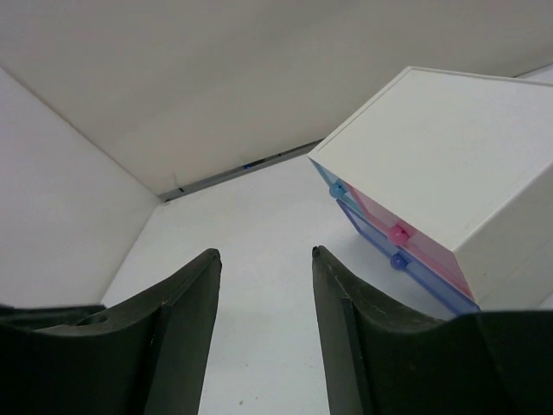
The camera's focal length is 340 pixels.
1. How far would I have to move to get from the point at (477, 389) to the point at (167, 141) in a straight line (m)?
0.901 m
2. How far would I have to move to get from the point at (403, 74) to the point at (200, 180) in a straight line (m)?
0.663 m
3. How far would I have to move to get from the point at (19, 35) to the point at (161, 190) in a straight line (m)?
0.478 m
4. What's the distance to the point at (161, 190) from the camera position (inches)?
40.2 in
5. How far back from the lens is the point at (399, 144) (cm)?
32.9 cm
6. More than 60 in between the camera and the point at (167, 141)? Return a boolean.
false
